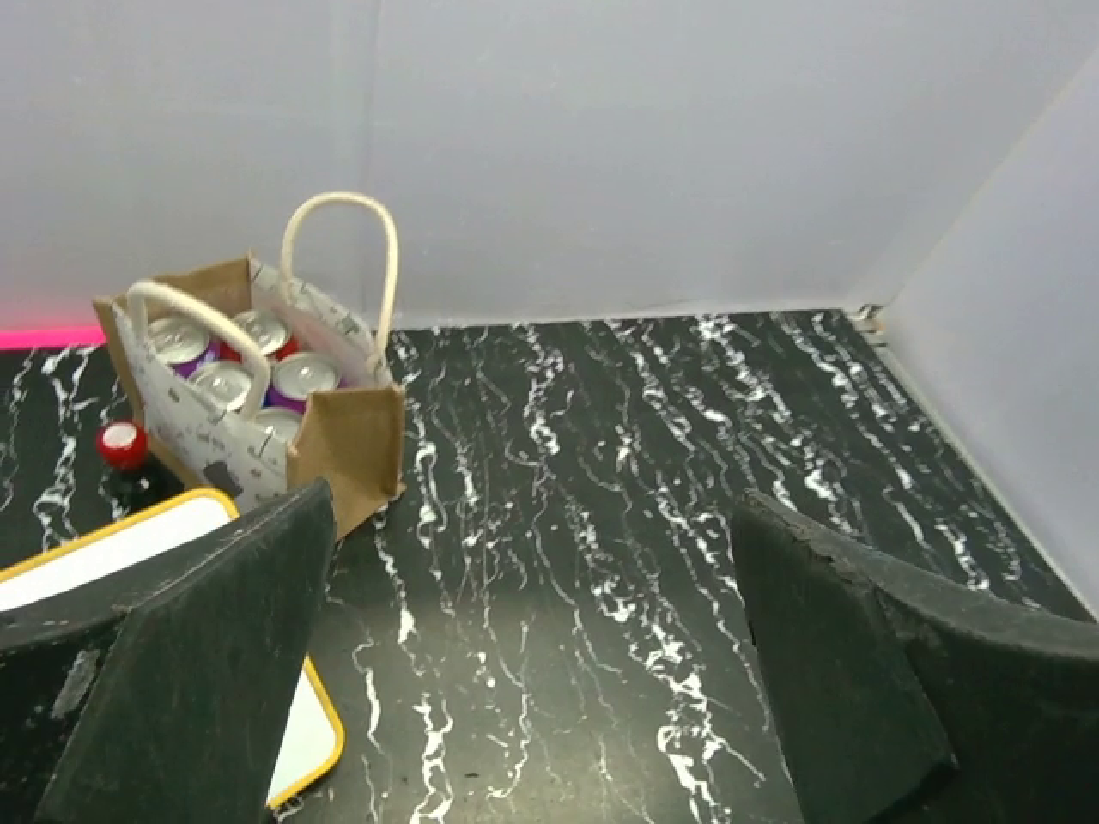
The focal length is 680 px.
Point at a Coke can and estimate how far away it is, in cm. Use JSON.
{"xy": [224, 378], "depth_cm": 53.7}
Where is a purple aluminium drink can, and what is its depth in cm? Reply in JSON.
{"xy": [184, 347], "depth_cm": 55.0}
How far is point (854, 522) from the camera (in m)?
0.734
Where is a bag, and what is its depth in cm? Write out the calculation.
Pixel: (349, 442)
Edges: (235, 260), (359, 522)
Apparent size = sqrt((359 - 235)^2 + (522 - 260)^2) = 290 px
Real size ≈ 25.3 cm
Distance from the camera = focal length * real size / apparent size = 680 * 25.3 / 290 = 59.3 cm
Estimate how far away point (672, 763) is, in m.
0.528
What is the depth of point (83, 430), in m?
0.611
